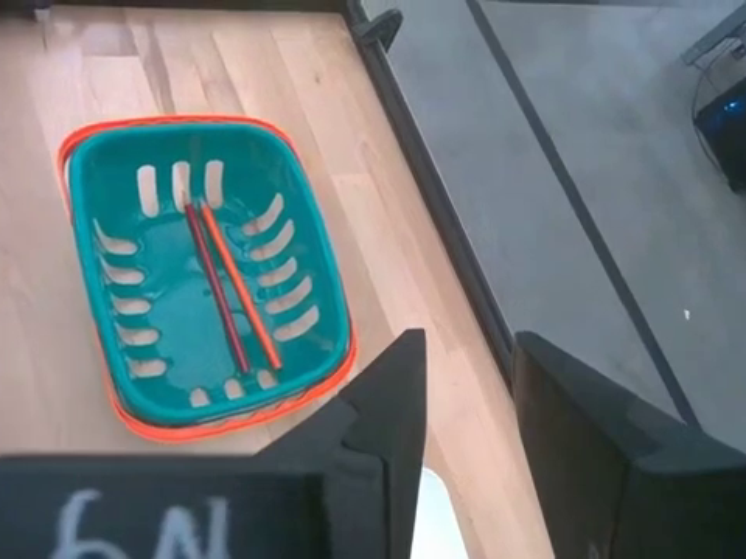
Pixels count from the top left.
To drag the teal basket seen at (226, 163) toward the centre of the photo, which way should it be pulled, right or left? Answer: right
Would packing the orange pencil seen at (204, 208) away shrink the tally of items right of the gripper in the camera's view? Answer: no
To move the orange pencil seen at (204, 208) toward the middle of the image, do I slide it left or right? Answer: right
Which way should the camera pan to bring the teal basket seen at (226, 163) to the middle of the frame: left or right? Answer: left
